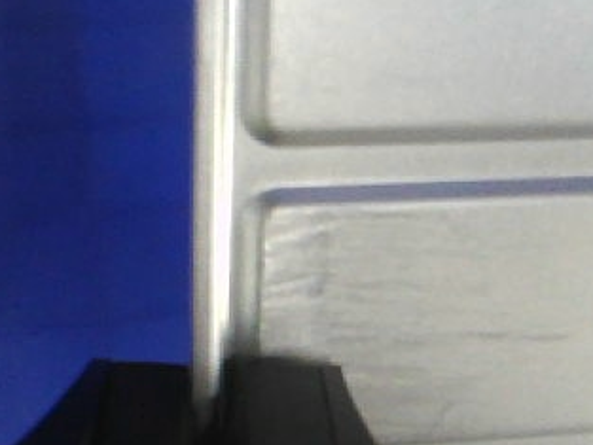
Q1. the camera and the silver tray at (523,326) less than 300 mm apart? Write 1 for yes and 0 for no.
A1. 1

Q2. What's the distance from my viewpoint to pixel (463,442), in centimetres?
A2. 14.2 cm

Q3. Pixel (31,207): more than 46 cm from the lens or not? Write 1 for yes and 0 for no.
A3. 0

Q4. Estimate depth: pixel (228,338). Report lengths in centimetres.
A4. 11.8 cm

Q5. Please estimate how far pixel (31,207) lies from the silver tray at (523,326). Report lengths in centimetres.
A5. 16.2 cm

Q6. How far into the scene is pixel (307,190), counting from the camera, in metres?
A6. 0.123 m

